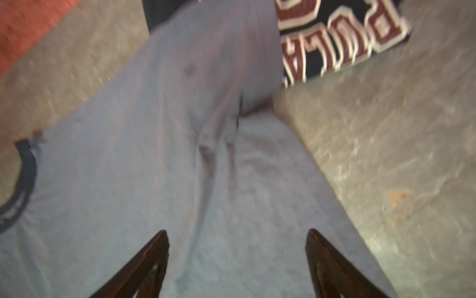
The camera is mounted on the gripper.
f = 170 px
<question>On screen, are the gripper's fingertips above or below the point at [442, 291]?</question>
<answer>above</answer>
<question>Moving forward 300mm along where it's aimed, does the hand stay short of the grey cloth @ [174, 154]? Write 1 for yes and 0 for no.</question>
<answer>0</answer>
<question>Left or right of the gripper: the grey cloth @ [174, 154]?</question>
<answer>left</answer>
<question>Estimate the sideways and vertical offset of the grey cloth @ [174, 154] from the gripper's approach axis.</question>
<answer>left: 87mm, down: 26mm</answer>
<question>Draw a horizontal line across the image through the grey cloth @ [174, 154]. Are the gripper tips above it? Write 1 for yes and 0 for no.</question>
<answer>0</answer>
